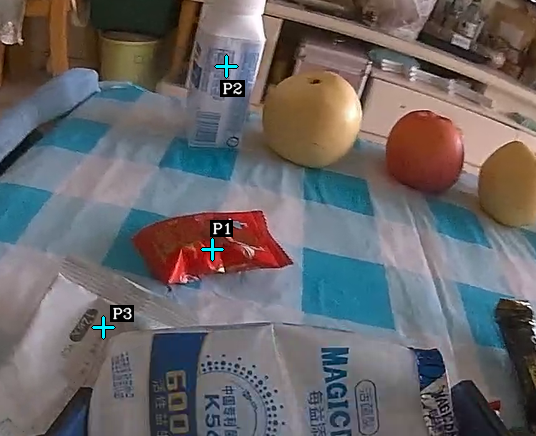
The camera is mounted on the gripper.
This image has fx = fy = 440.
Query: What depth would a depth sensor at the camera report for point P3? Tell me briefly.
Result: Close to 17.0 cm.
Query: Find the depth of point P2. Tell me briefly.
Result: Looks like 31.5 cm.
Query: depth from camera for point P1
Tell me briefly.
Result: Its depth is about 22.6 cm.
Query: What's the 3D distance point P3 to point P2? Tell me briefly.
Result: Approximately 21.8 cm.
